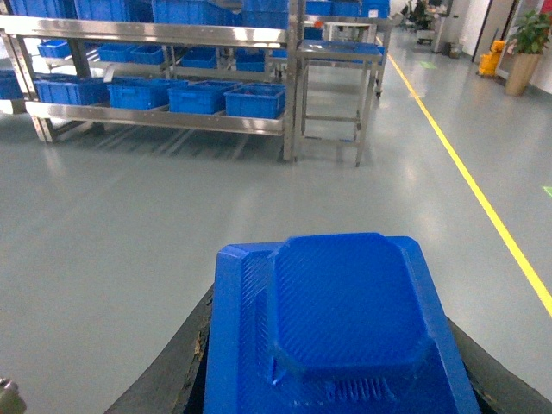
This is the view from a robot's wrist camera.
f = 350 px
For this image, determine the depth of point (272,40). Roughly 200 centimeters.
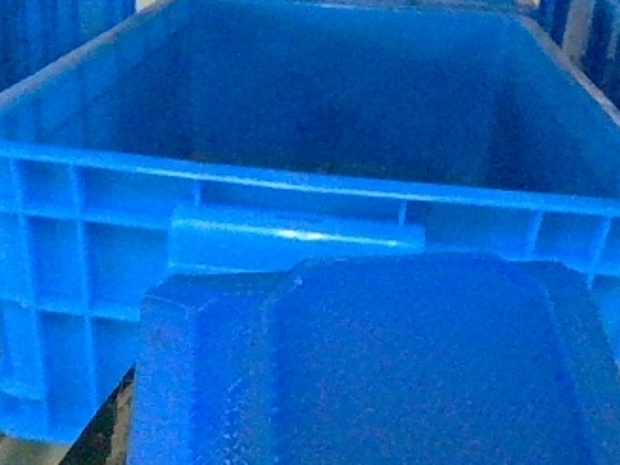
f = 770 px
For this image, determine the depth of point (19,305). Roughly 34 centimeters.
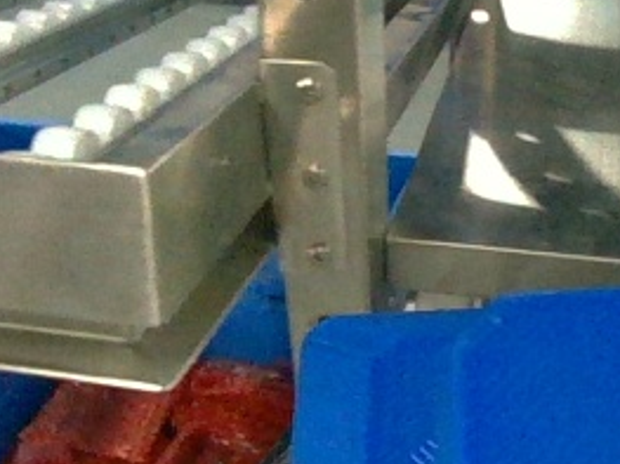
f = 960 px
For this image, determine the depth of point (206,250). Roughly 43 centimeters.
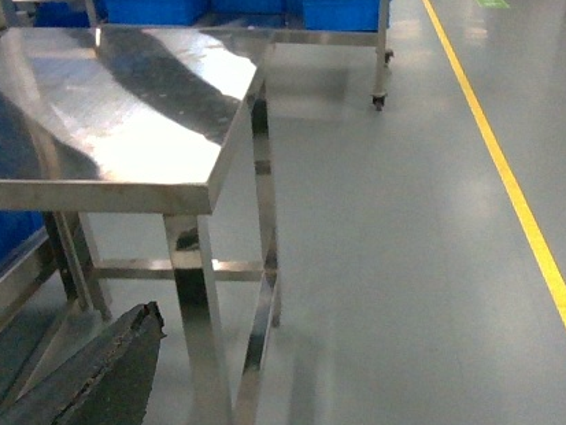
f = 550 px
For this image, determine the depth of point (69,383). Roughly 8 centimeters.
